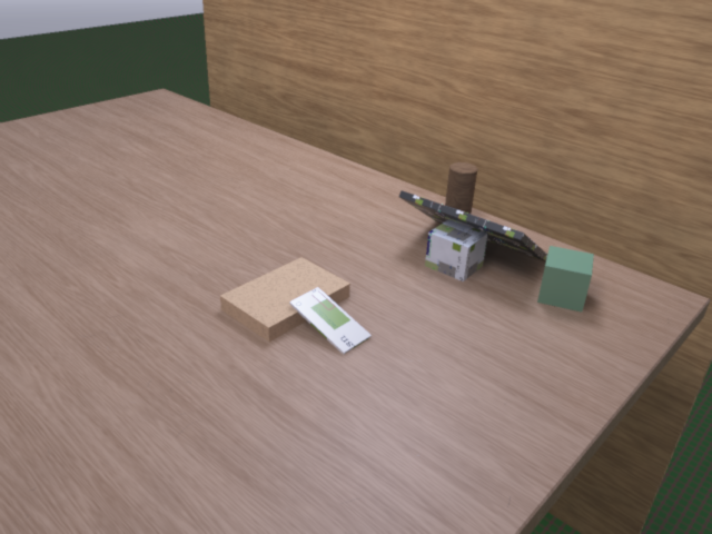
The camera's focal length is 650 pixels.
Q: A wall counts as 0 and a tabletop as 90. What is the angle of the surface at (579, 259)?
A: 90 deg
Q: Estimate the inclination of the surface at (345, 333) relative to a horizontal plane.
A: 15 deg
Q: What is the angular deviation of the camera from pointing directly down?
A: 59 deg
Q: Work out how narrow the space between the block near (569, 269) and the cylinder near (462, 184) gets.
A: 17.1 centimetres
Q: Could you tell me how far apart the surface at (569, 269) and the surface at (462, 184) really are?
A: 22.9 centimetres
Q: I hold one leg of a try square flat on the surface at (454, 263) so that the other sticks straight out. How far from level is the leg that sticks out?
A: 0 deg
